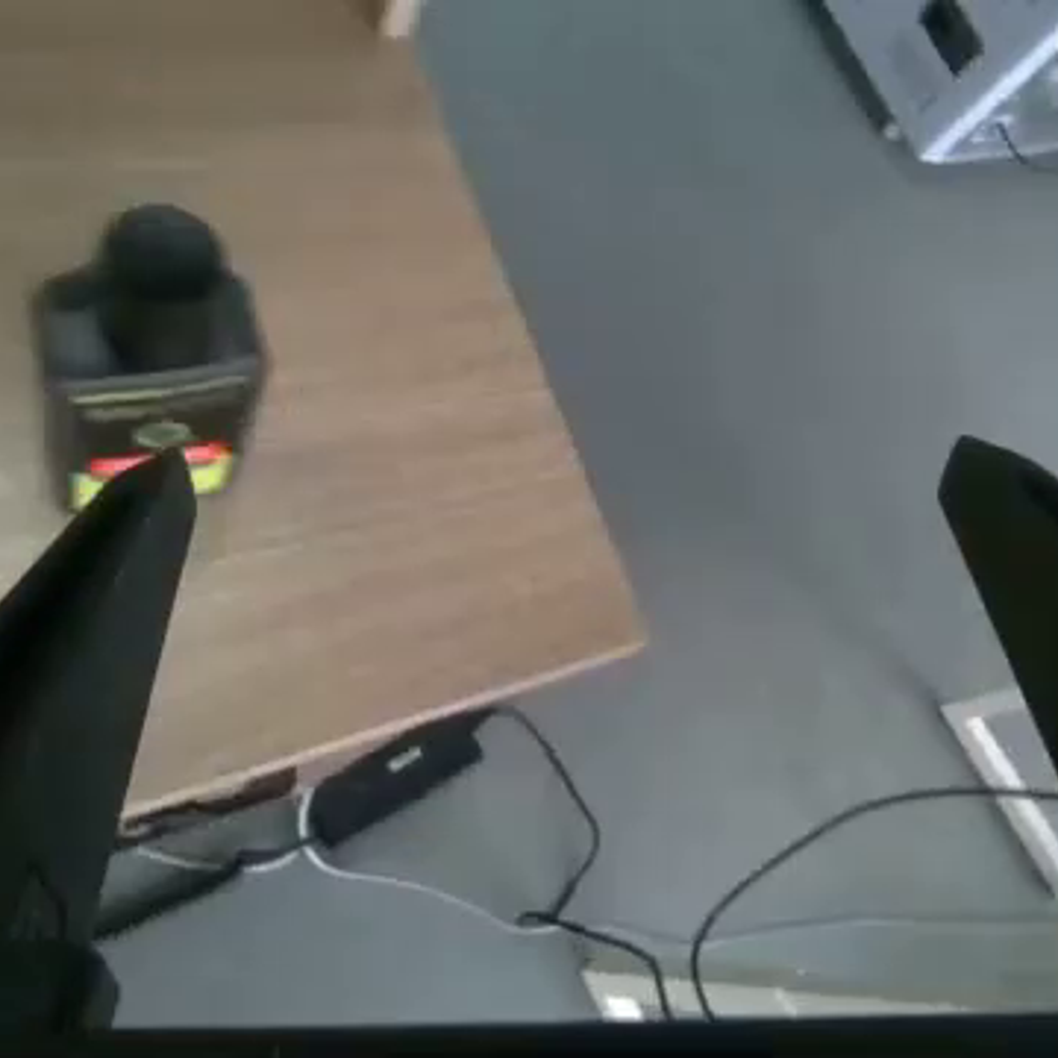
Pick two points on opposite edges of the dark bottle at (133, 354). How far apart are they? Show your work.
Physical span ≈ 6.1 cm
Edge pixels: (39, 364), (264, 341)
Apparent span = √((264 − 39)² + (364 − 341)²) = 226 px
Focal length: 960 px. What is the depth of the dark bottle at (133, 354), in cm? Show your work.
Depth = focal length × physical span / apparent span = 960 × 6.1 / 226 = 25.9 cm
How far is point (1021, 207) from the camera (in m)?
2.058
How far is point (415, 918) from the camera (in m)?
1.066
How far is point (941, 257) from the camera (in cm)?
188.2
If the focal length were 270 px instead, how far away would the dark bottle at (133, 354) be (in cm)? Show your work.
Depth = focal length × physical span / apparent span = 270 × 6.1 / 226 = 7.3 cm
